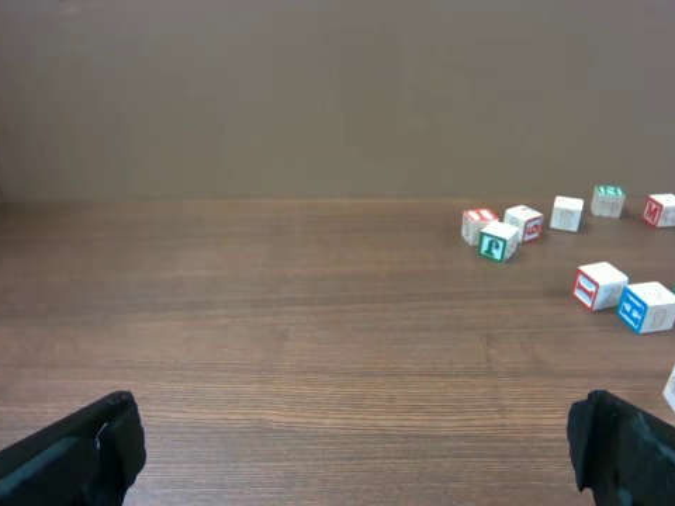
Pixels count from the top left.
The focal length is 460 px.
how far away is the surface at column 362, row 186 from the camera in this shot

61.9 centimetres

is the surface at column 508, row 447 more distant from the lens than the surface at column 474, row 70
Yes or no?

No

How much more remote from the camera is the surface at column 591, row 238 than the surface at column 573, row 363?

16.0 centimetres

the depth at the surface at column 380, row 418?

30.0 centimetres

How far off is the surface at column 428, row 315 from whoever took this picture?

38.8 centimetres

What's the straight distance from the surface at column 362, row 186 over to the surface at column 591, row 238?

28.9 centimetres

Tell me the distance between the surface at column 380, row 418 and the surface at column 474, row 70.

42.5 centimetres

